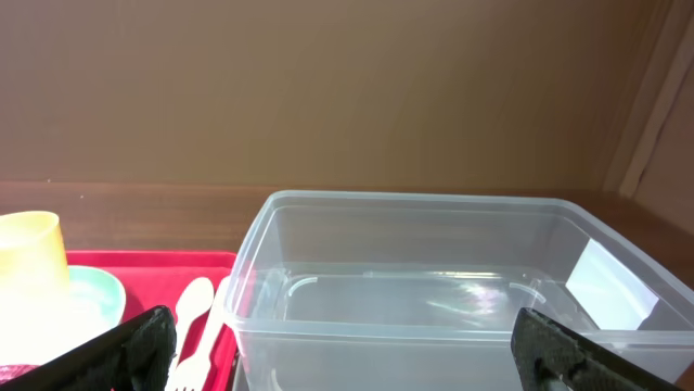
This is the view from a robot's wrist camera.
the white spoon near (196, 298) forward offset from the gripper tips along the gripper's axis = 198 millimeters
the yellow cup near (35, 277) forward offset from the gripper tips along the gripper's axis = 163 millimeters
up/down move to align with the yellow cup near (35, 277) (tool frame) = down: 113 millimeters
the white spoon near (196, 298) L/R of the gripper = left
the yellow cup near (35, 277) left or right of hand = left
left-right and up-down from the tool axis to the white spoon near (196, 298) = left: 146 millimeters, down: 164 millimeters
